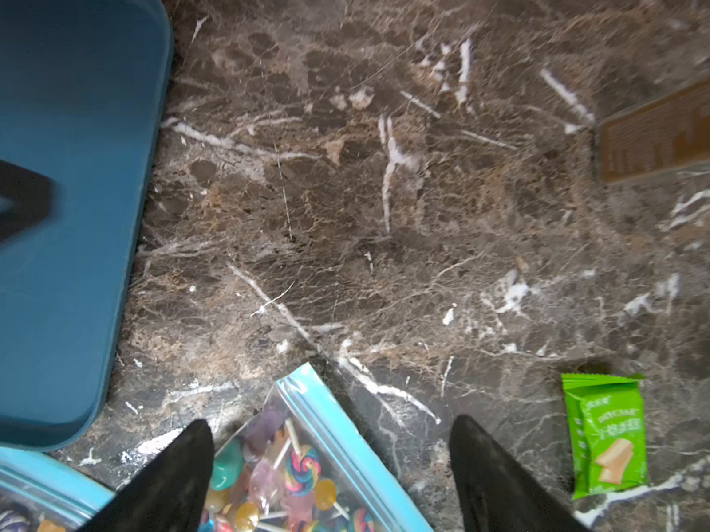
I'd like the distance from the camera to pixel (249, 186). Reply in plain English.
=> The image puts pixel (249, 186) at a depth of 18.5 centimetres.
Range to pixel (411, 373)? Reply in plain English.
=> The estimated depth of pixel (411, 373) from the camera is 20.7 centimetres.
How far does the green snack packet seen at (607, 434) lie from the point of view of this shot? Reply in plain English.
=> Measured from the camera, the green snack packet seen at (607, 434) is 20.7 centimetres away.
Tell me the distance from the viewpoint to pixel (441, 318). Reply in plain English.
=> From the viewpoint of this photo, pixel (441, 318) is 20.8 centimetres away.
